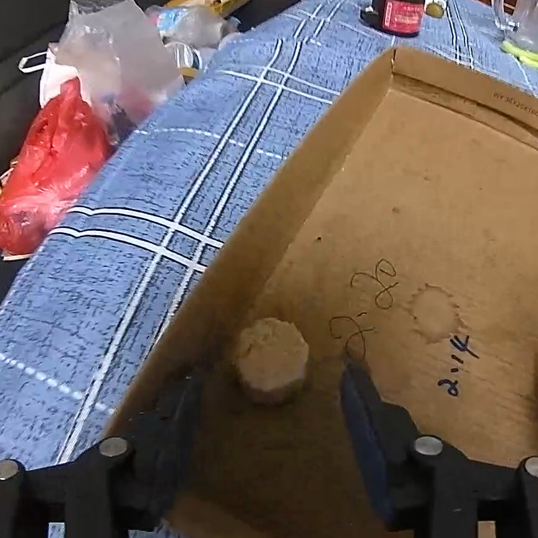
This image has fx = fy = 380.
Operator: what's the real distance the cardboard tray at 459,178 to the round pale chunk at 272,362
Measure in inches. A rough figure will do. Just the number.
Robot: 6
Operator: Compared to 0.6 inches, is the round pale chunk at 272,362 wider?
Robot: Yep.
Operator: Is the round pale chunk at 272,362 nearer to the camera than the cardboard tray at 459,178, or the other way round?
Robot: round pale chunk
